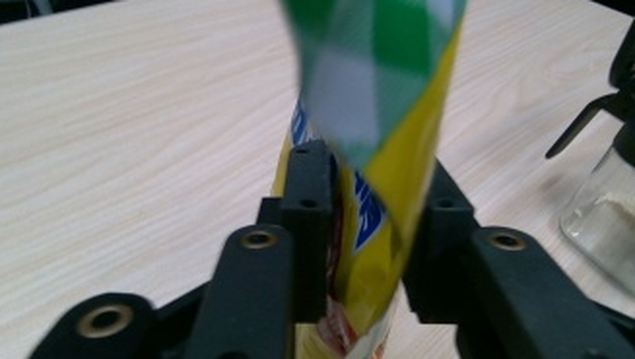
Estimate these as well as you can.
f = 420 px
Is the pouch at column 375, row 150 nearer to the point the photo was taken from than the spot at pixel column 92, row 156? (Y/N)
Y
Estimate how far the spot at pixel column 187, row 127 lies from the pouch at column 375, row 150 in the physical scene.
about 0.262 meters
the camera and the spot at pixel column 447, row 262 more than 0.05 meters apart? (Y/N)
Y
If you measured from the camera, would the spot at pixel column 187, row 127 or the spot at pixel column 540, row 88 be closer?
the spot at pixel column 187, row 127
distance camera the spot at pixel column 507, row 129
about 0.330 meters
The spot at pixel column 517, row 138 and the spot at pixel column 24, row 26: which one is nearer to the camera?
the spot at pixel column 517, row 138
